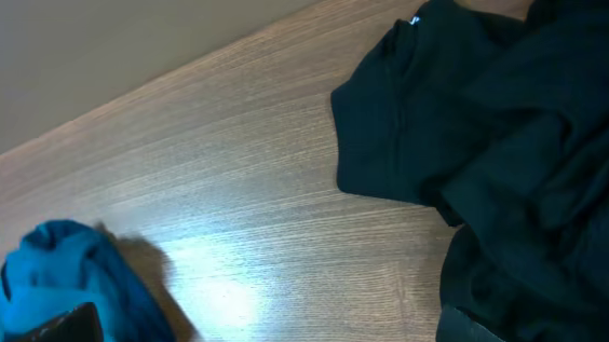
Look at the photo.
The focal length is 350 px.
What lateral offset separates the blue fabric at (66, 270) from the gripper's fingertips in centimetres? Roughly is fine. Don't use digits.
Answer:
twenty-one centimetres to the left
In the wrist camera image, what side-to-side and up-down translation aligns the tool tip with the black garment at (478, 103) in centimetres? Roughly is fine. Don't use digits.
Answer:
thirteen centimetres to the right, three centimetres up
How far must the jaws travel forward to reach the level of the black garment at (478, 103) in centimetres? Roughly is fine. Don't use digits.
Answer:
sixteen centimetres
